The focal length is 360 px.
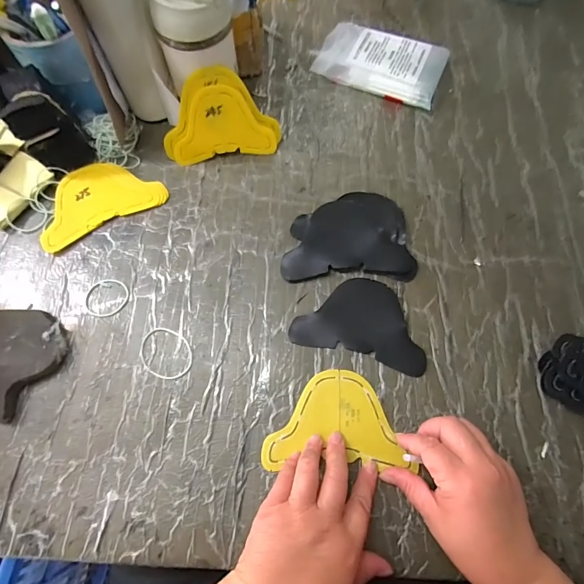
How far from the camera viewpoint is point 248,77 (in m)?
0.524

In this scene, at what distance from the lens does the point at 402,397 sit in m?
0.358

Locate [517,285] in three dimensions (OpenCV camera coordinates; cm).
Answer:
(25.1, -0.7, 40.2)

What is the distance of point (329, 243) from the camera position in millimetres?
410

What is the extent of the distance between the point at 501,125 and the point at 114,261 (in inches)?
20.65

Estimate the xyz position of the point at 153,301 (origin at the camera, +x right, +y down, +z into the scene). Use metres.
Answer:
(-0.153, 0.010, 0.399)

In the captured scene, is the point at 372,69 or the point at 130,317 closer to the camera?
the point at 130,317

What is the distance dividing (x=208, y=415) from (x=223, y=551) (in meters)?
0.113

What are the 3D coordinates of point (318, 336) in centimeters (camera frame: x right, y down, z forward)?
(2.8, 4.7, 38.3)

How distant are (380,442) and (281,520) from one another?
0.119 metres

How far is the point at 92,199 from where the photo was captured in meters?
0.441

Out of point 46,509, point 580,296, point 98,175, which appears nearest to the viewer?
point 46,509

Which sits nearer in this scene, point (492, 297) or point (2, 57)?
point (492, 297)

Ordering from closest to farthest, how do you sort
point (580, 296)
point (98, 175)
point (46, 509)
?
point (46, 509) < point (580, 296) < point (98, 175)

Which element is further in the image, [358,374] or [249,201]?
[249,201]

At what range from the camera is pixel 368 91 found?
50.6 cm

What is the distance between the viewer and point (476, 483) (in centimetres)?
26.7

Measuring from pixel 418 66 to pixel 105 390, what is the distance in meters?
0.558

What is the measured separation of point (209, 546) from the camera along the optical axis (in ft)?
1.019

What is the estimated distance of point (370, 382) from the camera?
14.37 inches

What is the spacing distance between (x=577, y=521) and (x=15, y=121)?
2.237 ft

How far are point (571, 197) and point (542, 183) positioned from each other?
3.7 cm

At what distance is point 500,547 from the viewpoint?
25.6 centimetres
